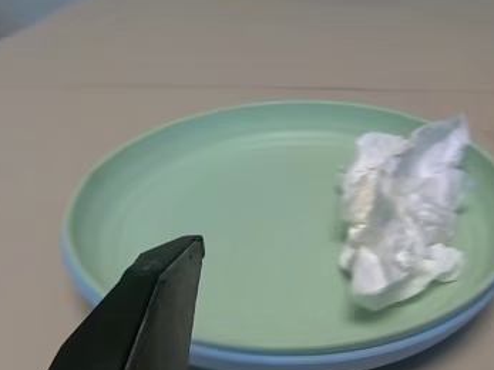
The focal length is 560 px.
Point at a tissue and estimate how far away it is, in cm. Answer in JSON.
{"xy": [402, 219], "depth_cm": 19.5}
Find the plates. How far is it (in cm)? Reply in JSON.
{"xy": [238, 219], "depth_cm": 25.6}
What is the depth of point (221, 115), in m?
0.310
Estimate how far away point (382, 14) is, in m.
0.694
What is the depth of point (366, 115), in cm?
30.9
